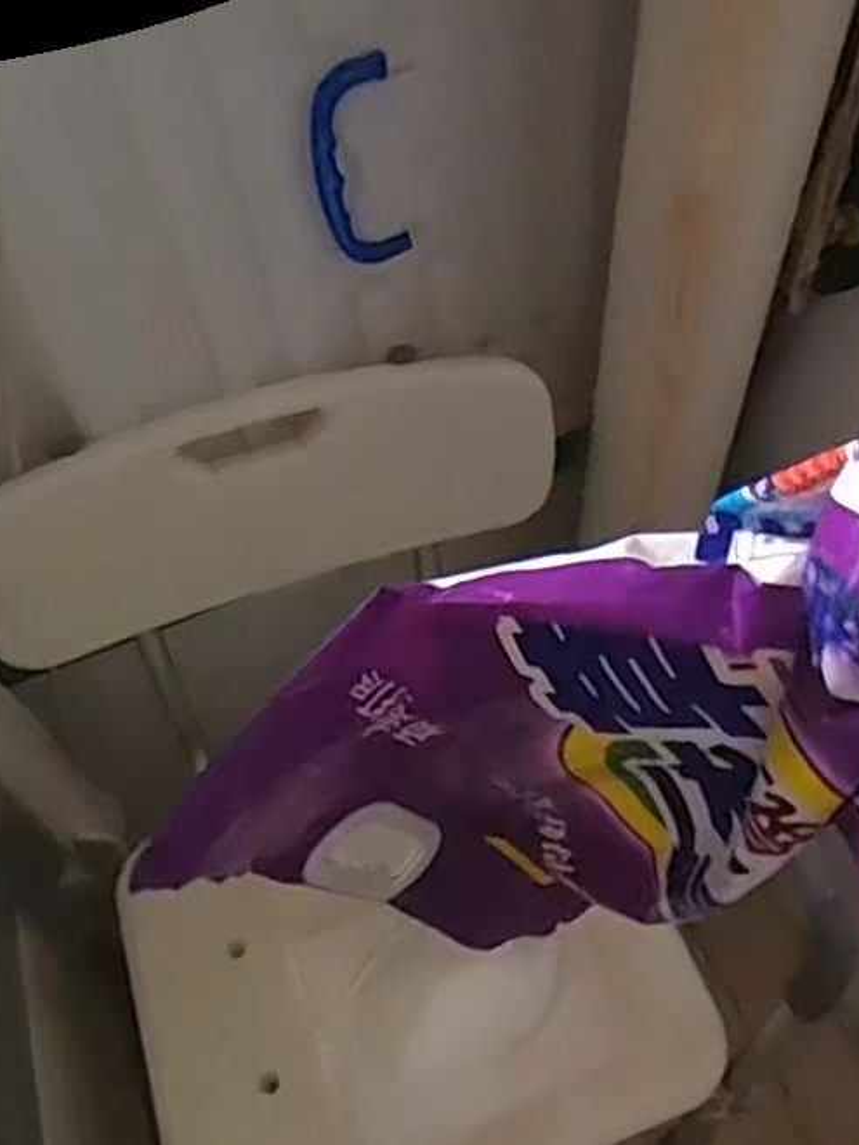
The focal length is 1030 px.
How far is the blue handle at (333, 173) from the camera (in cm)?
62.4
